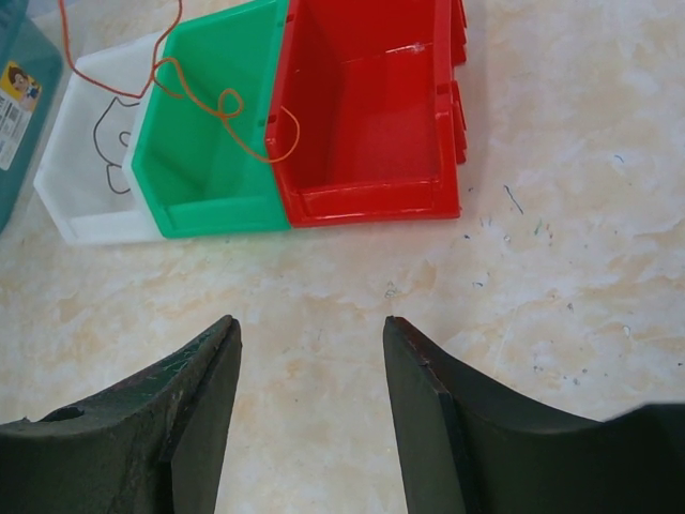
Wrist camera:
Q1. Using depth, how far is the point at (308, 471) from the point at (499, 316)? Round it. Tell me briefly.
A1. About 0.16 meters apart.

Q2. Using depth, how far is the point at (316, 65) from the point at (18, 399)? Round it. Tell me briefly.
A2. About 0.41 meters apart.

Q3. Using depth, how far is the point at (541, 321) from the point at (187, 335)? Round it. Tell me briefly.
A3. About 0.26 meters apart.

